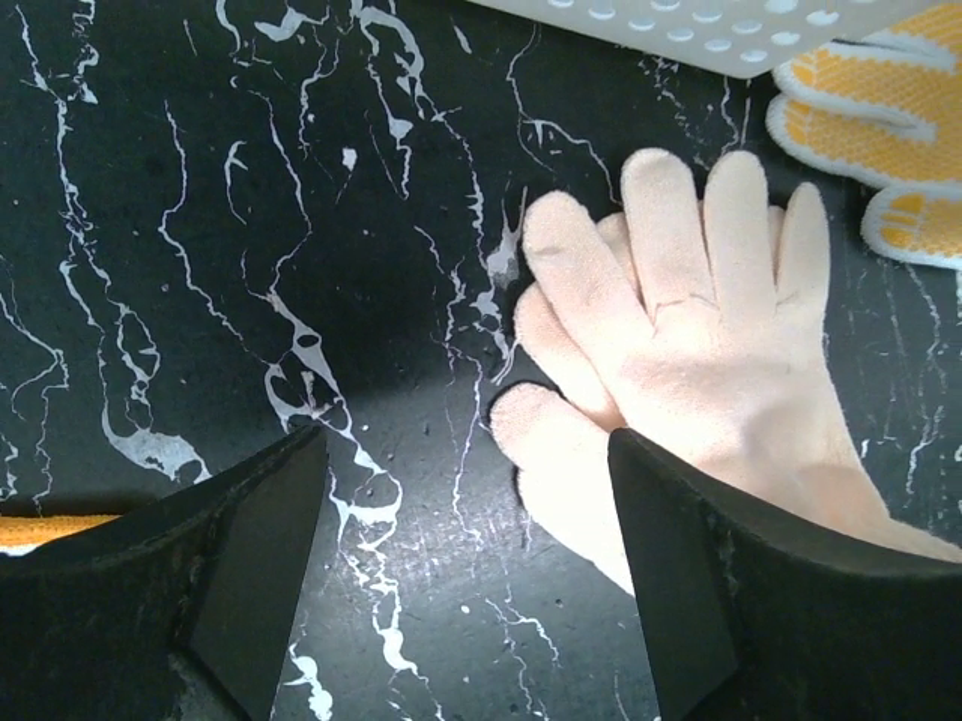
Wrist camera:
### Which direction and how far sideways to align the fingertips with the glove located at x=866, y=111, in mm? Count left as positive.
-159

### Still short of the glove located at x=866, y=111 after the jaws advance 300 millimetres straight ahead? Reply YES or NO.
NO

